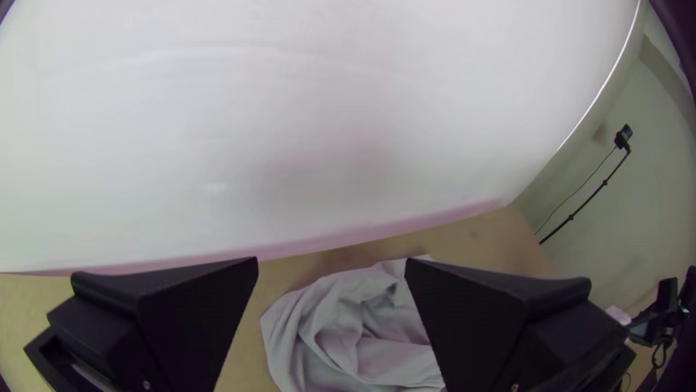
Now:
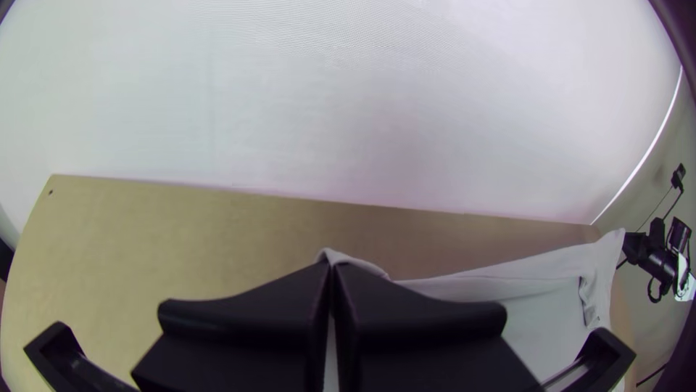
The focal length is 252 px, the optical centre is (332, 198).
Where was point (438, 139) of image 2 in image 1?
[184, 222]
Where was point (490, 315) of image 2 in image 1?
on the gripper
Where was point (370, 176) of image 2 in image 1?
[152, 256]
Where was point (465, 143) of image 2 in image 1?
[219, 216]
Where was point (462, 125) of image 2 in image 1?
[200, 207]
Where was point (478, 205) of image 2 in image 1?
[291, 248]
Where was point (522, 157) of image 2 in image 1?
[321, 200]
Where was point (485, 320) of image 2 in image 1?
on the gripper
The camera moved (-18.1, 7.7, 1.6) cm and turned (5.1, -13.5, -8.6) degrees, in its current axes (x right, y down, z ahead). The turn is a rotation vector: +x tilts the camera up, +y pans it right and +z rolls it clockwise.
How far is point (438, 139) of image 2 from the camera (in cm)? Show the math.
In image 1: (184, 222)
Lens distortion: too large to triangulate
Depth by eye ≈ 20.5 cm
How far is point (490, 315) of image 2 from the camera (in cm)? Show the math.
In image 1: it moves with the camera, so can't triangulate
Depth by eye ≈ 3.6 cm
